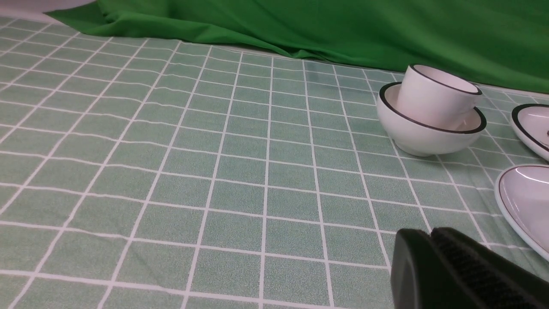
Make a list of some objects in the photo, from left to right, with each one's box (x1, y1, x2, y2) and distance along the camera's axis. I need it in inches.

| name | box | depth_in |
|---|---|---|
| green cloth | [48, 0, 549, 93] | 24.6 |
| white bowl | [376, 82, 486, 157] | 15.3 |
| white cup | [395, 64, 482, 130] | 15.0 |
| white plate | [495, 164, 549, 261] | 14.9 |

